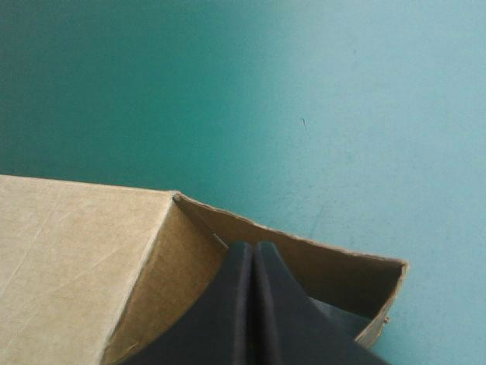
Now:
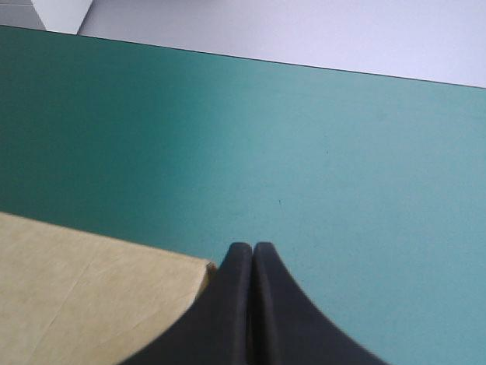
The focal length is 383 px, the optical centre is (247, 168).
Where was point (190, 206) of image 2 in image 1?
[209, 141]
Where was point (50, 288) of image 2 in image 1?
[17, 238]
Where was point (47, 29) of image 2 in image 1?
out of view
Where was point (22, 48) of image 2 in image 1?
[31, 11]
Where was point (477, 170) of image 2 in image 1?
out of view
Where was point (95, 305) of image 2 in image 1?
[57, 250]
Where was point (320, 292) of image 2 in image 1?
[355, 210]
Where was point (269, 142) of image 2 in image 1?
[286, 55]
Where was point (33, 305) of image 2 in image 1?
[2, 256]
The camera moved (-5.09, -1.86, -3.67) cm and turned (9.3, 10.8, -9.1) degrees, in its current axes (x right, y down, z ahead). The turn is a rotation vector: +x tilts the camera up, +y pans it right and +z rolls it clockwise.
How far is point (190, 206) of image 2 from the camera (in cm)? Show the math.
In image 1: (209, 141)
Lens distortion: small
With the camera's turn undone = (209, 141) rotated by (-9.3, -10.8, 9.1) degrees = (134, 192)
Parallax in x = 134 - 190 = -56 px
Pixels from centre = 134 - 247 = -113 px
Depth = (focal length * move right - pixels from centre * move ahead) / parallax = (383 * (-5.09) - (-113) * (-3.67)) / (-56) = (-1949.47 - 414.71) / (-56) = -2364.18 / (-56) = 42.2 cm
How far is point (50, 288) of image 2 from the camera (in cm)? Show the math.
In image 1: (17, 238)
Lens distortion: small
With the camera's turn undone = (17, 238) rotated by (-9.3, -10.8, 9.1) degrees = (-124, 269)
Parallax in x = -124 - 50 = -174 px
Pixels from centre = -124 - 247 = -371 px
Depth = (focal length * move right - pixels from centre * move ahead) / parallax = (383 * (-5.09) - (-371) * (-3.67)) / (-174) = (-1949.47 - 1361.57) / (-174) = -3311.04 / (-174) = 19.0 cm
